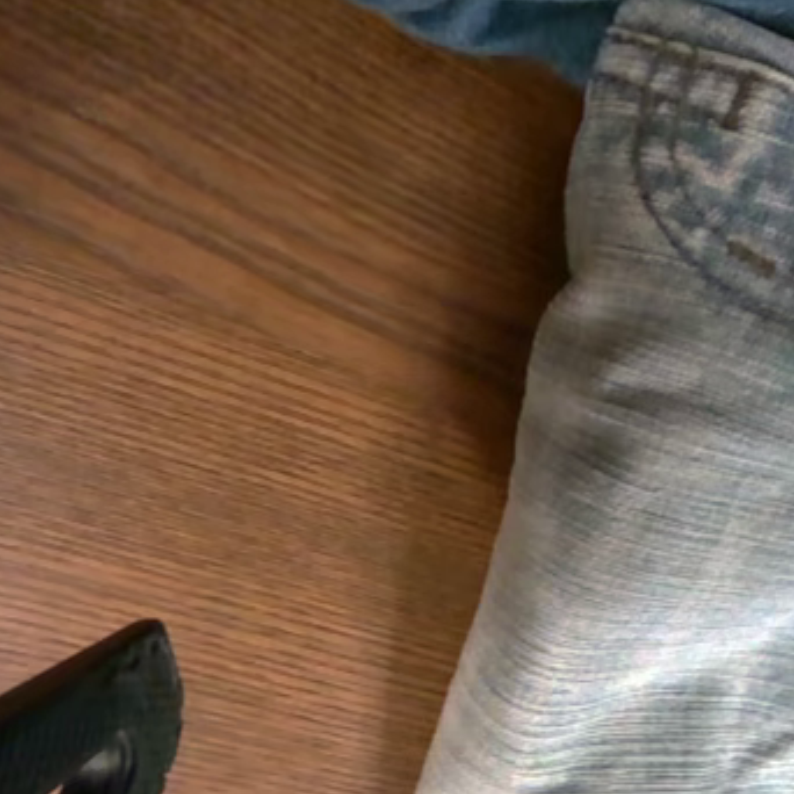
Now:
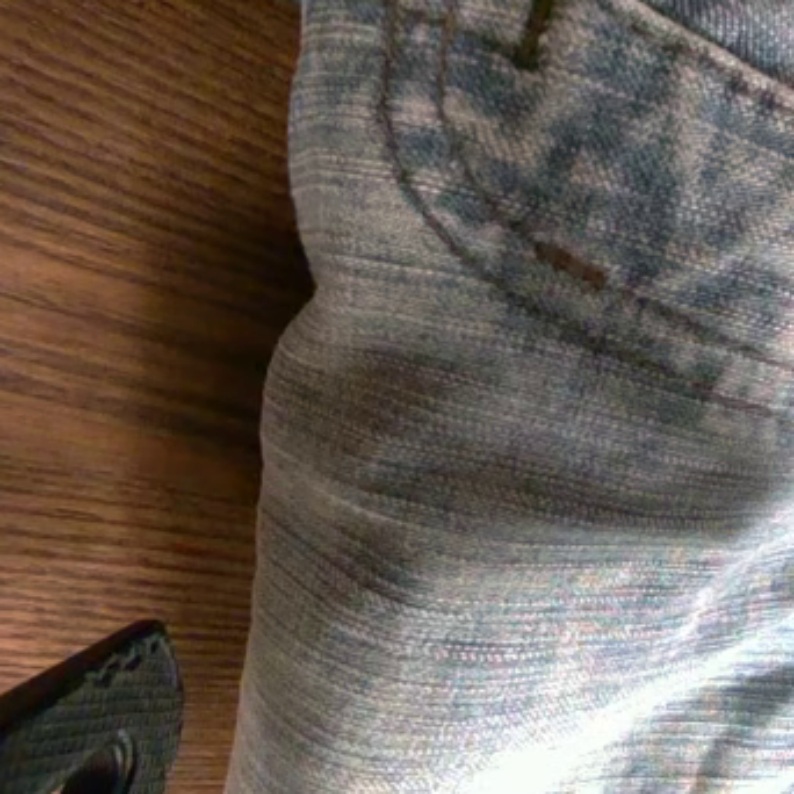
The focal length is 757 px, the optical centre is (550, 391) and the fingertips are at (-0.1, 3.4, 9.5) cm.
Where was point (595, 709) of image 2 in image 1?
[746, 597]
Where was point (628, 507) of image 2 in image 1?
[780, 433]
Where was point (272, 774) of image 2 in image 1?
[516, 595]
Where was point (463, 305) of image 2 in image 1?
[677, 280]
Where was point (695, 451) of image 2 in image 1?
out of view
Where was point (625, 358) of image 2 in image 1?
[785, 324]
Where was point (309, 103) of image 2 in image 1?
[587, 150]
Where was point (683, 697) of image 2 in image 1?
out of view
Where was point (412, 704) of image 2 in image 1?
[616, 553]
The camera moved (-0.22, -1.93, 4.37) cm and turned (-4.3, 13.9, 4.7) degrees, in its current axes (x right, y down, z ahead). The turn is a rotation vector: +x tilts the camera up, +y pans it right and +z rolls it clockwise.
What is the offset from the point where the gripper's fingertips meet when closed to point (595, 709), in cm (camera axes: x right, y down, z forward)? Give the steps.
Same point in image 1: (746, 597)
Lens distortion: small
Corrected for the turn = (746, 597) rotated by (4.3, -13.9, -4.7) degrees = (570, 523)
Disparity in y = 523 − 709 = -186 px
Pixels from centre = 523 − 391 = 132 px
Depth = (focal length × move down − pixels from centre × move ahead) / disparity = (757 × (-1.93) − 132 × 4.37) / (-186) = (-1461.01 − 576.84) / (-186) = -2037.85 / (-186) = 11.0 cm
Right of the camera = (x − centre x) × depth / focal length = (595 − 550) × 11.0 / 757 = 0.7 cm
Down from the camera = (y − centre y) × depth / focal length = (709 − 391) × 11.0 / 757 = 4.6 cm
From the fingertips = (right, down, depth) − fingertips = (0.7, 4.6, 11.0) − (-0.1, 3.4, 9.5) = (0.8, 1.2, 1.5) cm
Between the fingers? maybe
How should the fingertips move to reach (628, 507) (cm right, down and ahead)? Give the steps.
Same point in image 1: (780, 433)
Lens distortion: small
Corrected for the turn = (780, 433) rotated by (4.3, -13.9, -4.7) degrees = (590, 365)
Disparity in y = 365 − 507 = -142 px
Pixels from centre = 365 − 391 = -26 px
Depth = (focal length × move down − pixels from centre × move ahead) / disparity = (757 × (-1.93) − (-26) × 4.37) / (-142) = (-1461.01 − (-113.62)) / (-142) = -1347.39 / (-142) = 9.5 cm
Right of the camera = (x − centre x) × depth / focal length = (628 − 550) × 9.5 / 757 = 1.0 cm
Down from the camera = (y − centre y) × depth / focal length = (507 − 391) × 9.5 / 757 = 1.5 cm
From the fingertips = (right, down, depth) − fingertips = (1.0, 1.5, 9.5) − (-0.1, 3.4, 9.5) = (1.1, -1.9, 0.0) cm
Between the fingers? maybe
